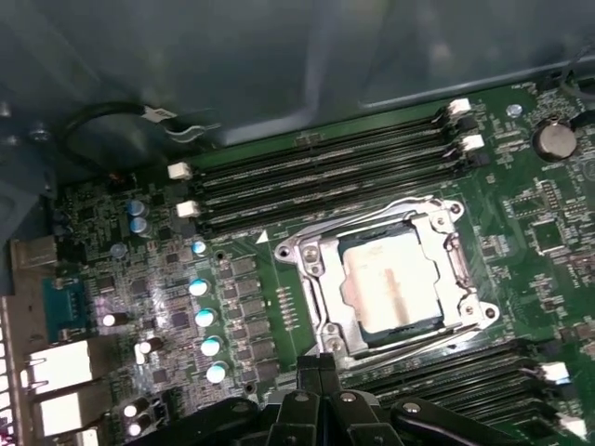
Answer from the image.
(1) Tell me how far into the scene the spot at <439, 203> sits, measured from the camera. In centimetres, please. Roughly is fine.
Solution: 19 centimetres
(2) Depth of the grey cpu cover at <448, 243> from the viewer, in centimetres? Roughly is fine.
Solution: 19 centimetres
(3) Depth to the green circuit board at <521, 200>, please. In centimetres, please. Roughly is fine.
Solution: 20 centimetres
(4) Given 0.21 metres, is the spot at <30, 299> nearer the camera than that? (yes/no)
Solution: yes
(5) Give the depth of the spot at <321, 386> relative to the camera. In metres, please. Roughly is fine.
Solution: 0.13 metres
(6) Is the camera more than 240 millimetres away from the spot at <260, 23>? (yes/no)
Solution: no
